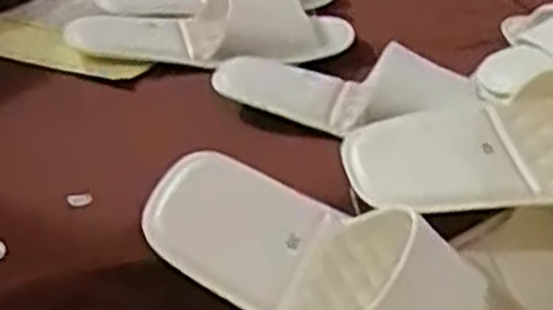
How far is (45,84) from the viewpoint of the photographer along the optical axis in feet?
2.179

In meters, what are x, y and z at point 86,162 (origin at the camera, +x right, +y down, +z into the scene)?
(-0.134, 0.005, 0.615)

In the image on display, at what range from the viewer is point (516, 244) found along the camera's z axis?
1.789ft

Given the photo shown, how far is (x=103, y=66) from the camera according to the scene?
67.7cm

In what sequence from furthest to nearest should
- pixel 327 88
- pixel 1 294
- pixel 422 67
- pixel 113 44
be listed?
pixel 113 44 > pixel 327 88 > pixel 422 67 > pixel 1 294

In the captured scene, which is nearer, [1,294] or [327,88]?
[1,294]

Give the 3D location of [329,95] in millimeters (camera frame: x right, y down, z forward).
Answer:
(39, -44, 630)

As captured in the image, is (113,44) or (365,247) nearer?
(365,247)

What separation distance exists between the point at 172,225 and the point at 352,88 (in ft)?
0.591

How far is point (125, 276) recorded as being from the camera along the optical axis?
1.541 feet

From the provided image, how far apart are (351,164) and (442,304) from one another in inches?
4.30

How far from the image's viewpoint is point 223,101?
628mm

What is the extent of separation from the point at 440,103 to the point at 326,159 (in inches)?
3.34

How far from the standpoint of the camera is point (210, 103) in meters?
0.632

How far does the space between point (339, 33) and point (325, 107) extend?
12.3 centimetres

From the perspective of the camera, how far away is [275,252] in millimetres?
562

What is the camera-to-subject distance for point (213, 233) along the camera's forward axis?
548mm

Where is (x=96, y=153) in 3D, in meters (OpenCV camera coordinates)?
(-0.126, -0.001, 0.615)

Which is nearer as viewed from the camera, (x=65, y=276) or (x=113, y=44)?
(x=65, y=276)

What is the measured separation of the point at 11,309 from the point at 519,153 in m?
0.319

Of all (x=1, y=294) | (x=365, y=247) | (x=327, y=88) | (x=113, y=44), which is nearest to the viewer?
(x=1, y=294)

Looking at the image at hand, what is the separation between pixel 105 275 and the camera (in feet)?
1.525

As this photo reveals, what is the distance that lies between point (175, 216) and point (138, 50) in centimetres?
21.6
